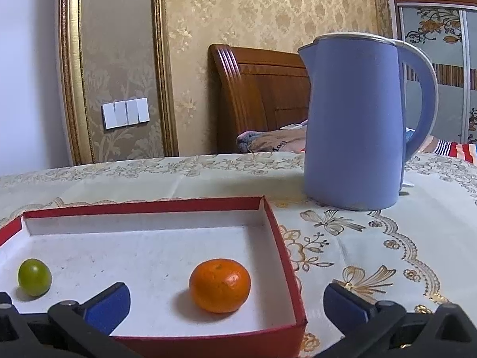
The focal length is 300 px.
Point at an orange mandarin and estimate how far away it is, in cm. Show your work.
Location: (220, 286)
Opposite edges: (189, 286), (250, 286)
Apparent span = 250 - 189 = 61 px
Actual span ~ 4.4 cm
Depth = focal length * actual span / apparent span = 300 * 4.4 / 61 = 21.6 cm
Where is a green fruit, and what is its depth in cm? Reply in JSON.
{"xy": [34, 278], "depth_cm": 21.7}
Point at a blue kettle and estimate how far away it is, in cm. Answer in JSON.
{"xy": [358, 121], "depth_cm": 32.9}
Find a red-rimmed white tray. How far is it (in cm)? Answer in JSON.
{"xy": [222, 239], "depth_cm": 30.7}
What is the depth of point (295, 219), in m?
0.344
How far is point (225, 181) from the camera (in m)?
0.482
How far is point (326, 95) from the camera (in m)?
0.345
